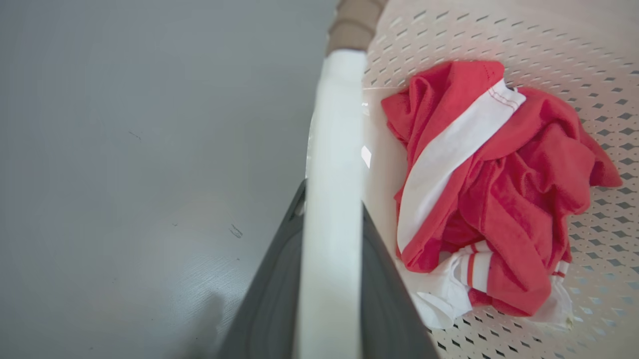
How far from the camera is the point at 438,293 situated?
0.17m

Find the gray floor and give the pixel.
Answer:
[125,149]
